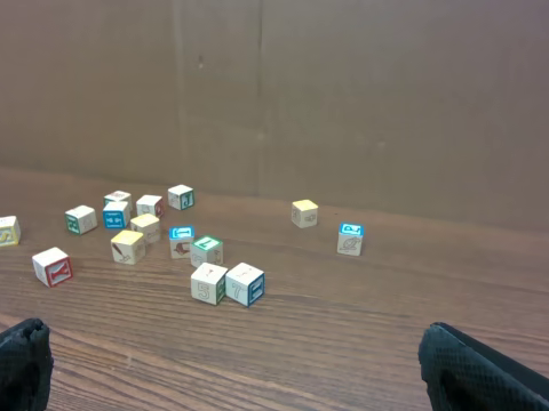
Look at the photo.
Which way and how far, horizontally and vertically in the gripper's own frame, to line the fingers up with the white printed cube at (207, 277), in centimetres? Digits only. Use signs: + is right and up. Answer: -4.0, -16.3
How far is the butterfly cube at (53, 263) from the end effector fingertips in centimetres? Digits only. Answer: 38.8
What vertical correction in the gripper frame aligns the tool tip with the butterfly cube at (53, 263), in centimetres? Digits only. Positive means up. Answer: -16.2
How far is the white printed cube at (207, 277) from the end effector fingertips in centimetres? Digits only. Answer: 30.3
